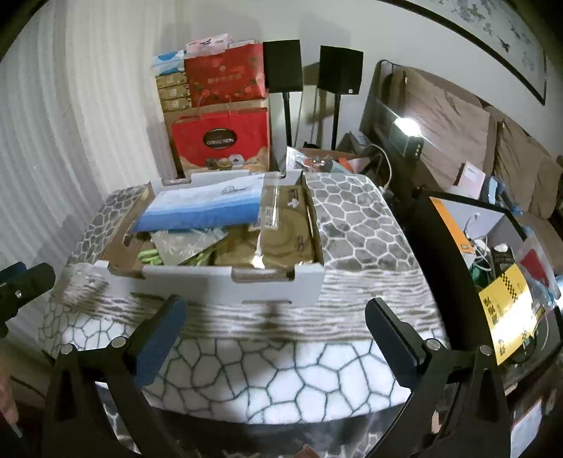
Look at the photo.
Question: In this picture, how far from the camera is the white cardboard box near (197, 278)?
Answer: 18.2cm.

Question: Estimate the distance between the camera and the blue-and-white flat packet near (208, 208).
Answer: 25.6cm.

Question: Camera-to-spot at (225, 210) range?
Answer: 24.6cm.

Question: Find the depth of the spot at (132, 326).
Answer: 19.7cm.

